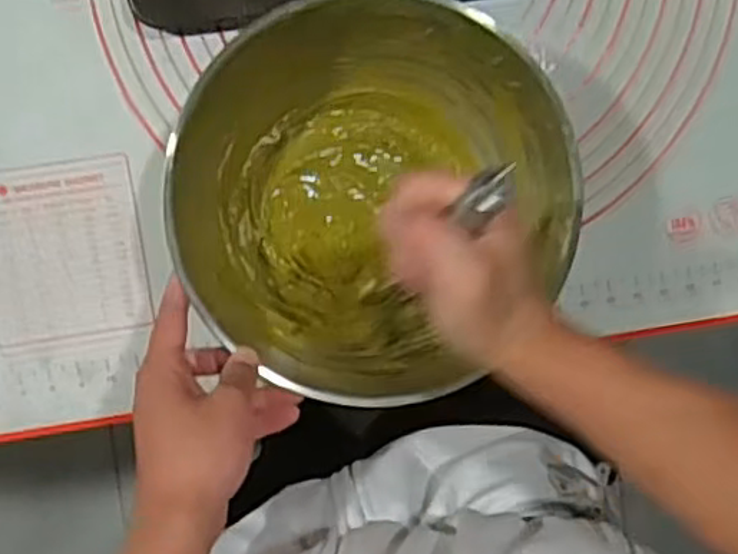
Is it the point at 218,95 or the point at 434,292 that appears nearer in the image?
the point at 434,292

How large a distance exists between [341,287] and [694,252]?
259mm

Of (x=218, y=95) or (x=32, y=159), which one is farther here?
(x=32, y=159)

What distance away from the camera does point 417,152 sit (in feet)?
2.053

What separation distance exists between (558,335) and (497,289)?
4.1 centimetres

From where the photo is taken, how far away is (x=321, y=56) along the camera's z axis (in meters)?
0.572

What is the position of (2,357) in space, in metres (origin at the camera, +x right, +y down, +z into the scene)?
(-0.253, 0.055, 0.621)

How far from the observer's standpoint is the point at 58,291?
62.6 centimetres

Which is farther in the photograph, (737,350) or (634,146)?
(737,350)

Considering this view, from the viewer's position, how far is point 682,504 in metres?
0.409

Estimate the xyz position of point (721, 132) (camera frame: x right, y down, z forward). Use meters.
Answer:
(0.252, -0.103, 0.661)

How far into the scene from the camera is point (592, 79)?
2.114 feet

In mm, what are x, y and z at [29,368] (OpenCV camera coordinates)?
(-235, 63, 624)

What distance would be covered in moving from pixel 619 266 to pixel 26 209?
1.368ft

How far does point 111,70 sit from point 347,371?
25.8 cm

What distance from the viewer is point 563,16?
0.642 meters

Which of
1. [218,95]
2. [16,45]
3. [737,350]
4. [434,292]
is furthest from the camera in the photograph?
[737,350]

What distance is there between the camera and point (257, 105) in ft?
1.876

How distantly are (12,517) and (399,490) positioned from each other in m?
1.052

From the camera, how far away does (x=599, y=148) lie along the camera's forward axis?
2.117 ft

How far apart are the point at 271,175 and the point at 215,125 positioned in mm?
70

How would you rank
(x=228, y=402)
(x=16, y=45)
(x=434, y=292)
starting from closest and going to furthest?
1. (x=434, y=292)
2. (x=228, y=402)
3. (x=16, y=45)

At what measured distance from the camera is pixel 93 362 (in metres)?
0.626
